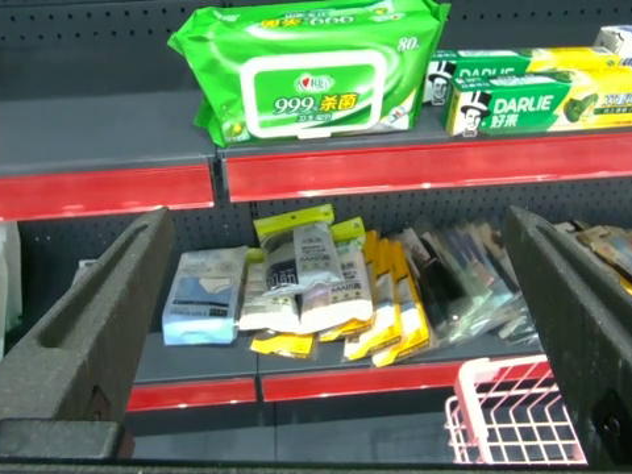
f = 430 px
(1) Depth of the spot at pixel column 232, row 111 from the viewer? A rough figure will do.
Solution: 35 centimetres
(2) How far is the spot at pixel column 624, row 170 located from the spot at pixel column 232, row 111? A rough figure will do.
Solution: 36 centimetres
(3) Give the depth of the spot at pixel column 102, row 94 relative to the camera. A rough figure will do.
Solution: 47 centimetres
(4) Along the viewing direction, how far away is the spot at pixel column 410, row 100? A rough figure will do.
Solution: 37 centimetres
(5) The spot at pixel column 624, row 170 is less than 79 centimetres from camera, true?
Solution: Yes
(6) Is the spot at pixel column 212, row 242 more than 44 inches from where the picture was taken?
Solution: No
